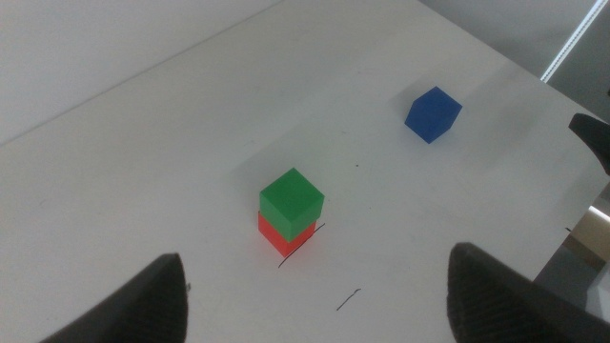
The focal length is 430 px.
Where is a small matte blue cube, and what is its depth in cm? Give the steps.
Location: (435, 109)
Endpoints: (417, 132), (448, 95)
Apparent size = √((448 - 417)² + (132 - 95)²) = 48 px
Real size ≈ 6.8 cm
Depth = focal length × real size / apparent size = 430 × 6.8 / 48 = 60.9 cm
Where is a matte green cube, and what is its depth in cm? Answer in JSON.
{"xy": [291, 198], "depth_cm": 44.8}
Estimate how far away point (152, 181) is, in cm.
58.1
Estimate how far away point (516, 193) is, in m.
0.60
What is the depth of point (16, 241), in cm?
52.3
